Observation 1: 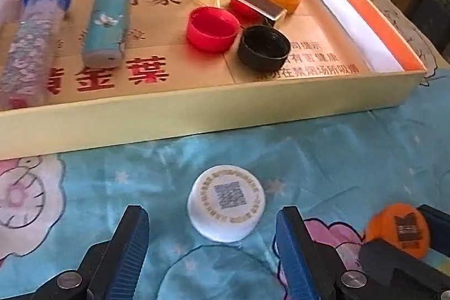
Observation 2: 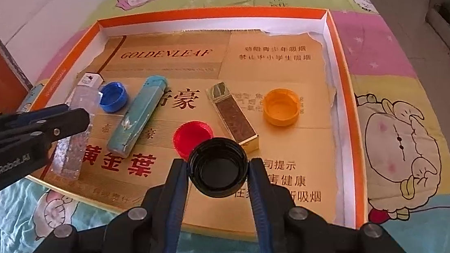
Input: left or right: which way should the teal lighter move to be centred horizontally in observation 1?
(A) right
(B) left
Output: A
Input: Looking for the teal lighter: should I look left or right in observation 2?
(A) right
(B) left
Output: B
